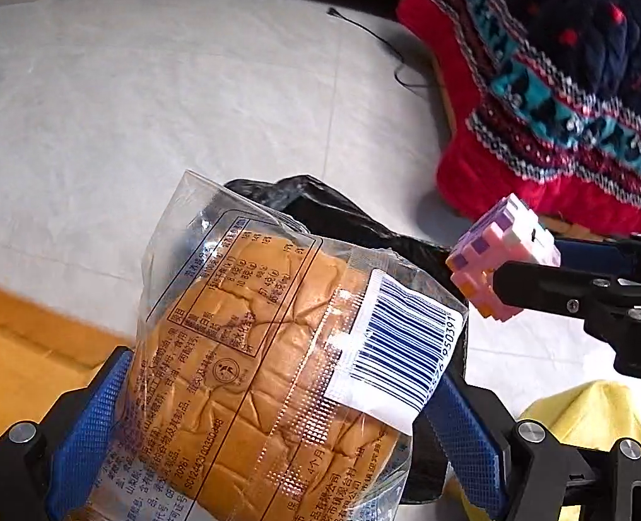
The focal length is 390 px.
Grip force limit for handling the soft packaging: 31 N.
Prompt: How far off is the black trash bag located at <340, 215> from the surface at <555, 264> (millimetres)? No need to be exact.
Response: 335 mm

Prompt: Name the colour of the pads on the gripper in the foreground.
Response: The pads are blue.

Prompt: Where along the depth axis is the surface at <81, 400>, counting from the camera (millimetres)? No need to be exact.
Response: 74 mm

Prompt: So how far away from us is the surface at <498, 381> in this picture (millimetres)? No need to be exact.
Response: 648 mm

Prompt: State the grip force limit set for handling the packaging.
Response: 31 N

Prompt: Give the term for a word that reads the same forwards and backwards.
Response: A palindrome

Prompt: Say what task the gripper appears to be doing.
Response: It seems to be holding a clear plastic package over a black plastic bag, perhaps to throw it away.

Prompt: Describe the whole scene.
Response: A gripper with blue pads holds a clear, printed plastic package with a barcode label above a pale tiled floor. Black plastic lies behind it, and a second gripper on the right holds a small pink block-like object. A patterned red and dark textile sits in the upper right, with a thin black cable on the floor nearby.

Prompt: Note to self: check how much farther the surface at <577, 224> is from the camera than the surface at <173, 442>. (in millimetres) No need to be exact.
Response: 665 mm

